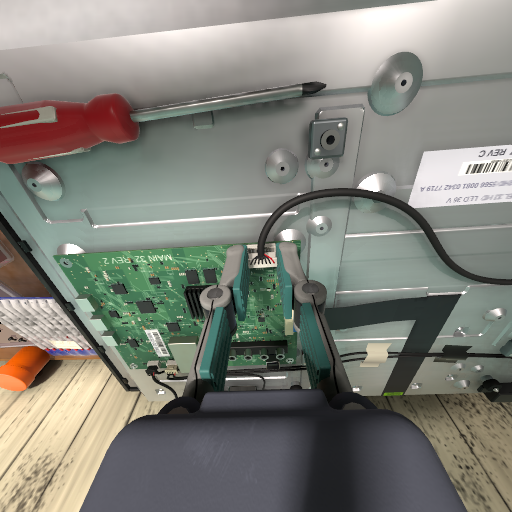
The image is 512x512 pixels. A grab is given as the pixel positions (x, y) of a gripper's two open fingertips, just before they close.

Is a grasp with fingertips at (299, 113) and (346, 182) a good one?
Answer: No

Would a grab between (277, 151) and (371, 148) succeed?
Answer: Yes

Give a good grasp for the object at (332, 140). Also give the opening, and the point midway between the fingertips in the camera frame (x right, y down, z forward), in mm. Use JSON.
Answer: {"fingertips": [[288, 151], [361, 146]], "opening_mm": 43, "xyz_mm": [41, -64, 129]}

